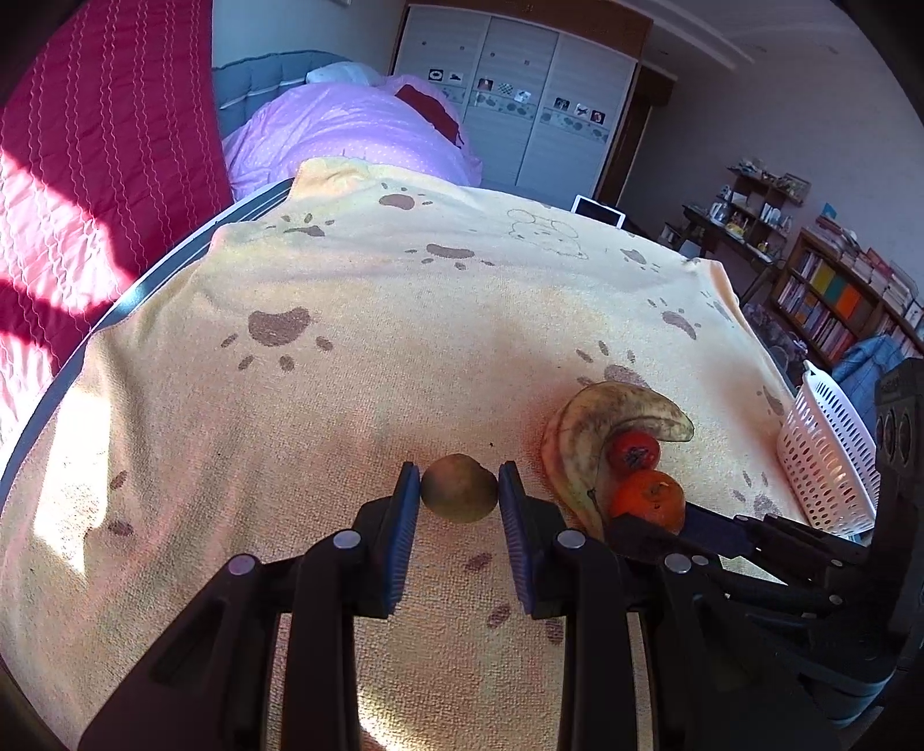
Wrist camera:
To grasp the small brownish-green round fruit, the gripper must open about 0.028 metres.
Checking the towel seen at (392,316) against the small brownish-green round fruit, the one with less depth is the small brownish-green round fruit.
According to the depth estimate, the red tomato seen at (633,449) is 0.161 metres from the camera.
